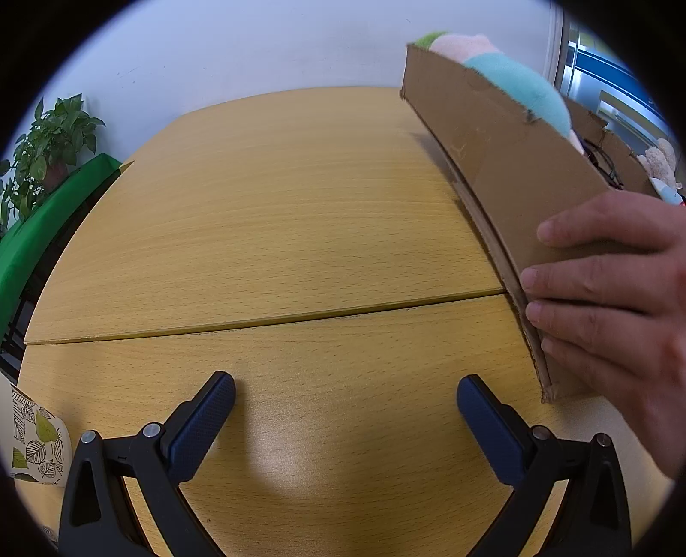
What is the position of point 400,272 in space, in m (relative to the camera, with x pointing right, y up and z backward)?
(0.032, 0.013, -0.148)

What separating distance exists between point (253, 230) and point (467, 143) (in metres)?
0.162

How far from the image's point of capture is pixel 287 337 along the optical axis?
124mm

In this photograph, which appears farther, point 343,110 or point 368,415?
point 343,110

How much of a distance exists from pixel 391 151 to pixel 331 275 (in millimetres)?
191

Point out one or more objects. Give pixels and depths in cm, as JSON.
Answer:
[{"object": "cardboard box", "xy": [506, 159], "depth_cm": 11.5}]

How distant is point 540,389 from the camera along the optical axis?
10.3cm

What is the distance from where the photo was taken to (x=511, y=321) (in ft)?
0.420

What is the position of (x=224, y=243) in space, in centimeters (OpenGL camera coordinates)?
(-8.2, 3.6, -16.4)

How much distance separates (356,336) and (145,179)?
1.153 feet

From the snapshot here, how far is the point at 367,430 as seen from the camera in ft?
0.322

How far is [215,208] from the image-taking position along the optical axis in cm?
19.1

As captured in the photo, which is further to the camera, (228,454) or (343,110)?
(343,110)

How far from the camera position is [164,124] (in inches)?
21.82

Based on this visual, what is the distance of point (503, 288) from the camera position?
142mm

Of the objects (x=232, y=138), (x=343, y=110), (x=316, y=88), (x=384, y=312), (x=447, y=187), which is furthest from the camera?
(x=316, y=88)

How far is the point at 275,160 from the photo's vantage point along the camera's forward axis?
0.239m

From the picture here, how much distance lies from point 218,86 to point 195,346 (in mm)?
811
